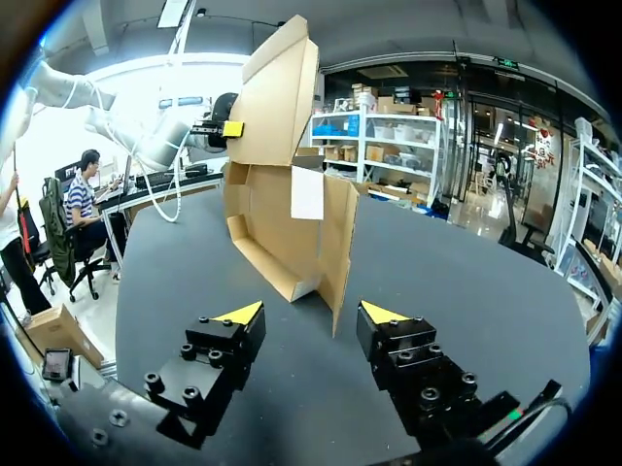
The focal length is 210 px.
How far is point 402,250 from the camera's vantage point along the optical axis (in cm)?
33.5

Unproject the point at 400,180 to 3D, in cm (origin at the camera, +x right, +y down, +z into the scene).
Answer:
(130.2, -78.7, 277.4)

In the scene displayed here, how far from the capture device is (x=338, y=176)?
10.879 ft

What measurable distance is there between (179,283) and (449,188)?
283.1cm

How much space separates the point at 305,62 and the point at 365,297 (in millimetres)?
258

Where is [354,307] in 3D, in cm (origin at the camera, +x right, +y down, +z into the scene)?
(4.6, 8.4, 21.7)

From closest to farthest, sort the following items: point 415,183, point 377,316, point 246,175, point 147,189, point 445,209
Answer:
point 377,316 → point 246,175 → point 147,189 → point 445,209 → point 415,183

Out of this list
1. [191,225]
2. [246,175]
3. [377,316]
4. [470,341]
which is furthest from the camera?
[191,225]

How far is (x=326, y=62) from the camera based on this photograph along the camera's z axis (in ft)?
9.716

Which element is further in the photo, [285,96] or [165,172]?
[165,172]

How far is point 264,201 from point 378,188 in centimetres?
268.2

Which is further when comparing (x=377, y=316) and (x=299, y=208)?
(x=299, y=208)

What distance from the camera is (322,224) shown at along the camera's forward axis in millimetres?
210

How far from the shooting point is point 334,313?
7.46 inches

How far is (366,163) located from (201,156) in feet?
8.075

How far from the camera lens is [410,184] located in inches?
101.50

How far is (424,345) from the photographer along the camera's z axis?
0.070m

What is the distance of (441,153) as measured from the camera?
6.807 feet

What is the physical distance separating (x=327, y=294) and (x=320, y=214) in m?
0.092

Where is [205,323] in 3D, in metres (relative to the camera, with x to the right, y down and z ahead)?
(-0.048, 0.041, 0.076)

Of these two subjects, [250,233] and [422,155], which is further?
[422,155]

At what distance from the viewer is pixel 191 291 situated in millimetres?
225

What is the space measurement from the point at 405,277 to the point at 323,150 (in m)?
3.557
